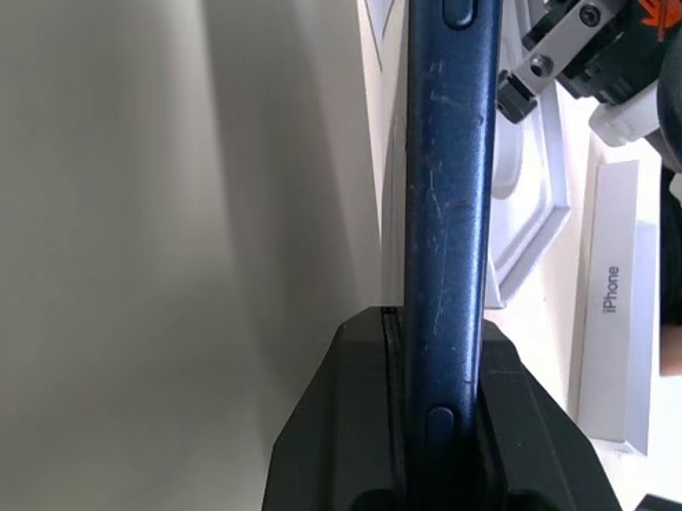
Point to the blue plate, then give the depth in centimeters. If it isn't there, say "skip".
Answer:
skip
